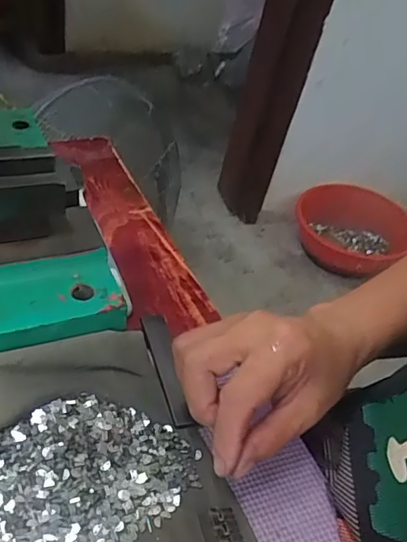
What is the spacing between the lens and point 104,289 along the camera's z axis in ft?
1.088

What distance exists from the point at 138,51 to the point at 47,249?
2596 millimetres

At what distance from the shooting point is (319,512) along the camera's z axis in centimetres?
29.7

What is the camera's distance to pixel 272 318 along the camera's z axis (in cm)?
28.3

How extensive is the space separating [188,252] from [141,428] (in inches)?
55.29

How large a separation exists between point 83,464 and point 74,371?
0.064 metres

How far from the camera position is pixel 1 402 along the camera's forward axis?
0.935 feet

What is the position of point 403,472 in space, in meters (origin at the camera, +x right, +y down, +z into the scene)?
(0.104, 0.105, 0.265)

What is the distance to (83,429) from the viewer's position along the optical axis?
28.9 cm

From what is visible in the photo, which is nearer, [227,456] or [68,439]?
[227,456]

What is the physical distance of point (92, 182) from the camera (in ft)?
1.689

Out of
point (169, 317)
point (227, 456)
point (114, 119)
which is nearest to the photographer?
point (227, 456)

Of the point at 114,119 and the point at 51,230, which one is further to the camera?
the point at 114,119

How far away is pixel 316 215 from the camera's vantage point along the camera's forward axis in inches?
71.63

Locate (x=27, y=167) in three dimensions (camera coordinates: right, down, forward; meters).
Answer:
(-0.114, -0.065, 0.333)

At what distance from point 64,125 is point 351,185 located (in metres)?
1.106

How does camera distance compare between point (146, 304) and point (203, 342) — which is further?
point (146, 304)

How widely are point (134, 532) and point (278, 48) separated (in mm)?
1367

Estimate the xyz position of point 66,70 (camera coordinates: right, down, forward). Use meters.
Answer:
(-0.703, -0.990, 2.726)

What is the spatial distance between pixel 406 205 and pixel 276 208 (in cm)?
52.0

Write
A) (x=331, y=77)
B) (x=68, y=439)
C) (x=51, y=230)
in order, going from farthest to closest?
(x=331, y=77)
(x=51, y=230)
(x=68, y=439)

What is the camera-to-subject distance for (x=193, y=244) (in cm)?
172.4

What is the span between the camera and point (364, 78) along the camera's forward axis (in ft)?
5.240
